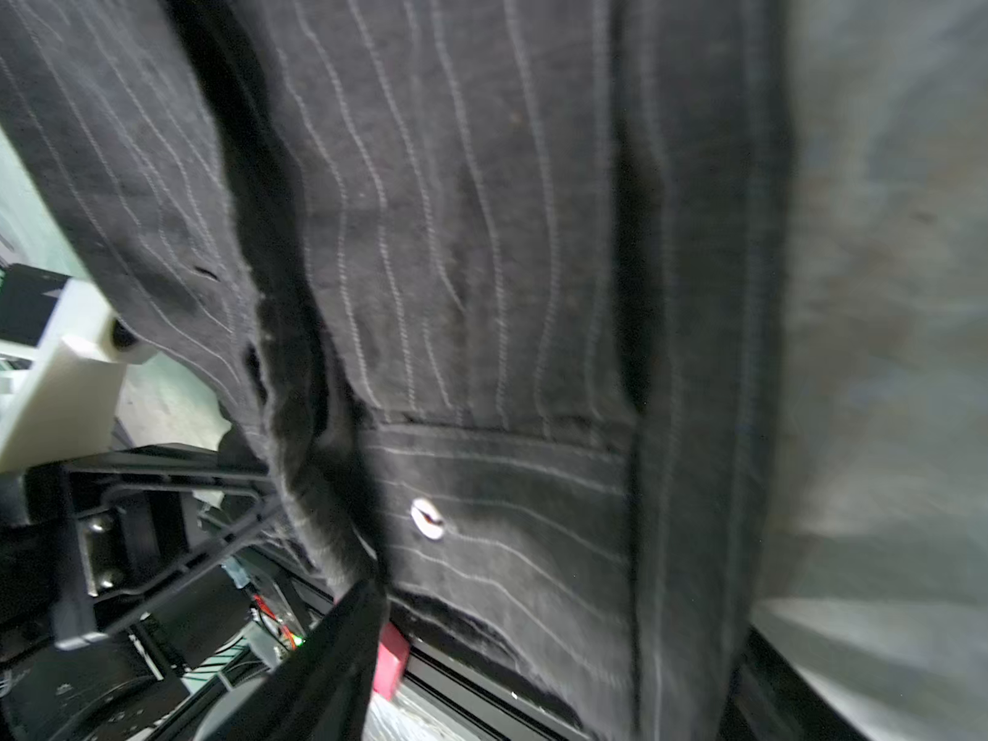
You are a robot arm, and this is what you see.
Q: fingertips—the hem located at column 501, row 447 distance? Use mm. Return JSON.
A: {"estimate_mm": 34}
